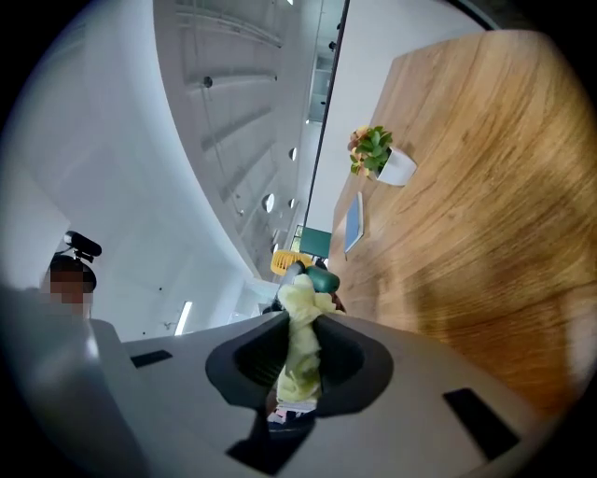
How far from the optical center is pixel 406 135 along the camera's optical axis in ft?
0.822

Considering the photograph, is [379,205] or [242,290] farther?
[242,290]

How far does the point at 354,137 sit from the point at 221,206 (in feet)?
6.633

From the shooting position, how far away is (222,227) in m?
1.978

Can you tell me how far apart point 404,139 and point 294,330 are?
0.440 m

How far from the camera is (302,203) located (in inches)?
272.84

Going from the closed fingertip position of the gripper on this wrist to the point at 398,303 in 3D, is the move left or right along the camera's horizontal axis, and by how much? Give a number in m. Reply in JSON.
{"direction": "right", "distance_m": 0.172}

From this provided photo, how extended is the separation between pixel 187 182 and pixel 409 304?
2008 mm

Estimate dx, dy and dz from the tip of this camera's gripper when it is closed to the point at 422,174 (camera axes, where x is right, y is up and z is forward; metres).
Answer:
(0.228, 0.176, 0.092)

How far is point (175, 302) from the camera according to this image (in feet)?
8.061

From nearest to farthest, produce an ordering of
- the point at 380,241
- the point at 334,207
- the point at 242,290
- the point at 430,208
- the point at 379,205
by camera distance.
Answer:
the point at 430,208
the point at 380,241
the point at 379,205
the point at 334,207
the point at 242,290

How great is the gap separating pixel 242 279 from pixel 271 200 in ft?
7.870

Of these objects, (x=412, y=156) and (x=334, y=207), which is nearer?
(x=412, y=156)

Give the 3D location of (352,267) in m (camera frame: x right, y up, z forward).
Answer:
(0.173, -0.090, 0.465)

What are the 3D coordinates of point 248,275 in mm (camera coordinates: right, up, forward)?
(-1555, -1021, 3944)

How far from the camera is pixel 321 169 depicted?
86.7 cm

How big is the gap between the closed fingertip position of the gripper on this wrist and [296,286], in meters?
0.017

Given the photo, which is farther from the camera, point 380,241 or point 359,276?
point 359,276

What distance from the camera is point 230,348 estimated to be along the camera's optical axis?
0.050 metres

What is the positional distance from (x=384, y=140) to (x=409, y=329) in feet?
1.027

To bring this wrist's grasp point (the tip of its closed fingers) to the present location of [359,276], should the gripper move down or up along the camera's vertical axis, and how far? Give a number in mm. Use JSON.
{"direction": "down", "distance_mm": 51}

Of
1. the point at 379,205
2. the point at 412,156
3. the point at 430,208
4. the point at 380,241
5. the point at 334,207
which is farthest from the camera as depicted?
the point at 334,207

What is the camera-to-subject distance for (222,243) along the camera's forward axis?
2516mm

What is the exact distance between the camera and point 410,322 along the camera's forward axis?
0.160 m

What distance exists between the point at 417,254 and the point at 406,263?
0.029 m

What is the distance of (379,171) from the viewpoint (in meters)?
0.245

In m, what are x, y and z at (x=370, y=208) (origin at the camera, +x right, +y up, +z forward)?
(0.220, 0.103, 0.418)
